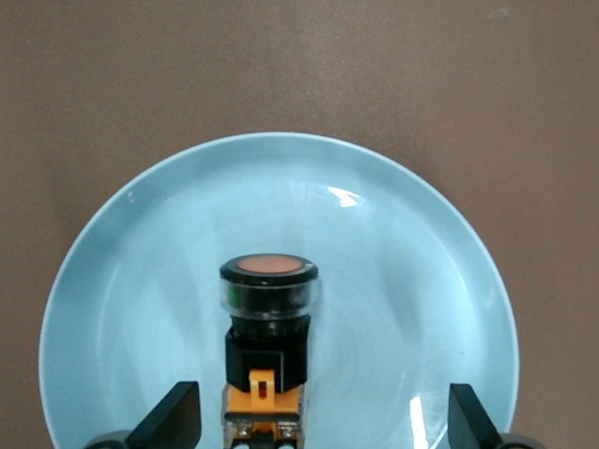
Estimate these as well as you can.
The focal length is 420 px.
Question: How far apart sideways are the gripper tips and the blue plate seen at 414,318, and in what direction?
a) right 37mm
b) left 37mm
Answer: a) right 37mm

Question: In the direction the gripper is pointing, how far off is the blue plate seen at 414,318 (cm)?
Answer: 1.5cm

